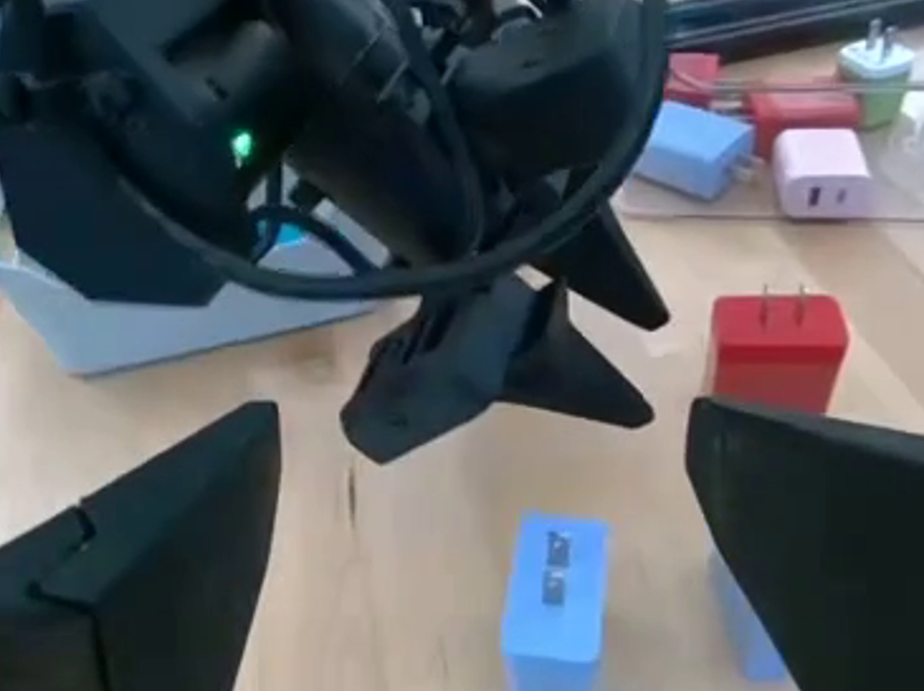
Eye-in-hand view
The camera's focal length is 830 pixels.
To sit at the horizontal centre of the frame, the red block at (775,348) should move left.
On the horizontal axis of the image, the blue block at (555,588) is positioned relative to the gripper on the right.
